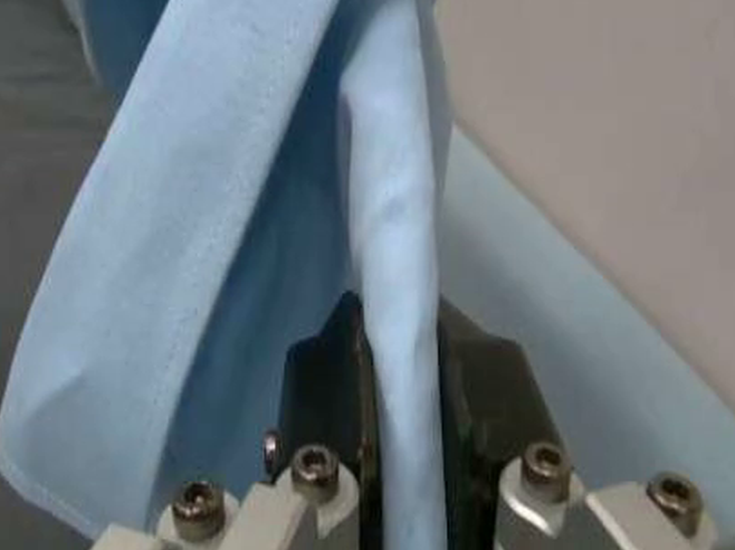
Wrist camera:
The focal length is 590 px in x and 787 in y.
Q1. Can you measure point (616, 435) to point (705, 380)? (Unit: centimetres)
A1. 11.1 cm

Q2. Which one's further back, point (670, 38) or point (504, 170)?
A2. point (504, 170)

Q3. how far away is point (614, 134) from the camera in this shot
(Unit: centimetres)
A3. 70.9 cm

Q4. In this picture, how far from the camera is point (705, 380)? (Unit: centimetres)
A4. 69.8 cm

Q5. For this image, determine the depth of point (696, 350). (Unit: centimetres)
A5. 69.5 cm

